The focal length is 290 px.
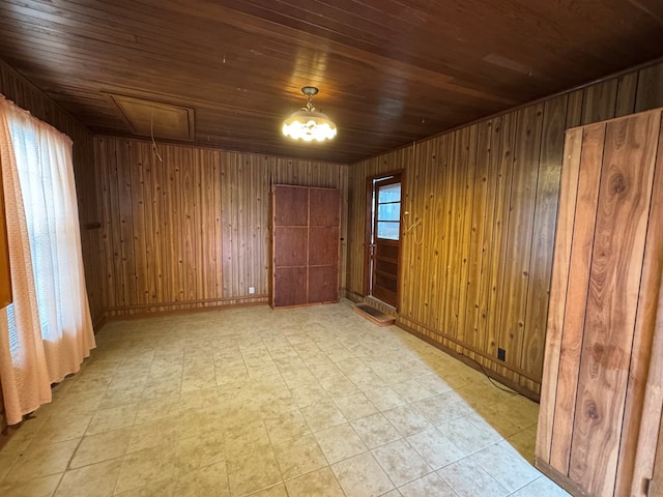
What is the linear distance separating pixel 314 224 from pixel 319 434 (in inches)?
139

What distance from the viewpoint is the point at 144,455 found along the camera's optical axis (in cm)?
181

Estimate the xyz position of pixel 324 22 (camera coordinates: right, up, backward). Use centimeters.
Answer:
(-4, 124, -158)

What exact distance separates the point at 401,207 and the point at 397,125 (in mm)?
1211

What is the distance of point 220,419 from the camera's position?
2.15 meters

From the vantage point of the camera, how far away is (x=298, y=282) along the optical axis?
5051mm

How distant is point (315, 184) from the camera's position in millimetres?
5348

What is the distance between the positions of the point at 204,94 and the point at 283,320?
306 centimetres

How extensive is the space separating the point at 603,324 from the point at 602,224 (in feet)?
1.71

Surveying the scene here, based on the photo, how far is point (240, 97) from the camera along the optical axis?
8.54 ft

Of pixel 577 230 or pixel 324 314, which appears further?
pixel 324 314

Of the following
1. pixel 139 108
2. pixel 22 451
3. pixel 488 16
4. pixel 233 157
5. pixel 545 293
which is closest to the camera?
pixel 488 16

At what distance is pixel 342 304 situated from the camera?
17.2ft

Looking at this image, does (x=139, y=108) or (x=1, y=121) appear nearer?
(x=1, y=121)

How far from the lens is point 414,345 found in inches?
141

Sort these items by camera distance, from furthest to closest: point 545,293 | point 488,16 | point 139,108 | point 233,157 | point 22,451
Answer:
point 233,157 → point 139,108 → point 545,293 → point 22,451 → point 488,16

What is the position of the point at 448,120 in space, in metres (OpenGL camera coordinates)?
(1.25, 1.37, -3.10)

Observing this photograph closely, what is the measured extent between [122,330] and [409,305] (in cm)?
387

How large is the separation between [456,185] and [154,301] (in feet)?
14.8

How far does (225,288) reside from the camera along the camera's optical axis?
189 inches

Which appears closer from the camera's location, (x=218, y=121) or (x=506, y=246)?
(x=506, y=246)

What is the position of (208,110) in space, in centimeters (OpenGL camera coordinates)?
(-124, 140, -293)

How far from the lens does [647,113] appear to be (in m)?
1.34
